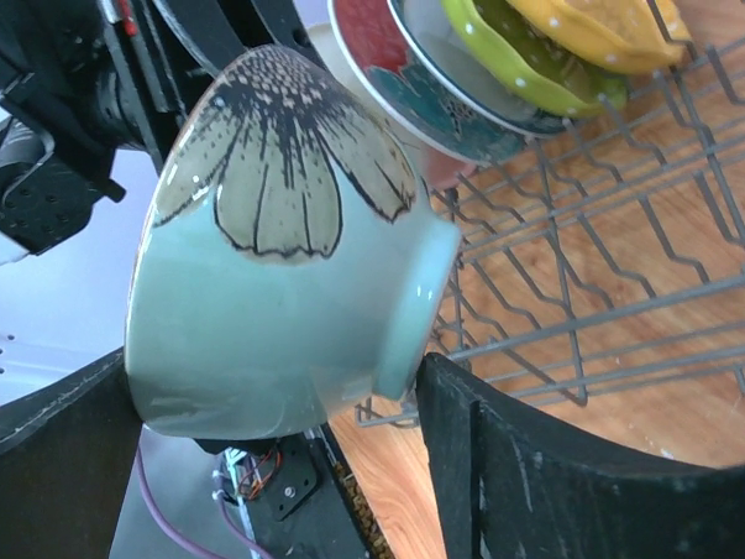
The side offset from the fingertips to the green dotted plate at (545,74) works out to 6.8 inches to the right.
For alignment with the rack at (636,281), the direction of travel is right.
The gripper's remaining advance to be level with the rack is 7.0 inches.
Along where the gripper points, the separation between its tips and the green dotted plate is 10.5 inches.
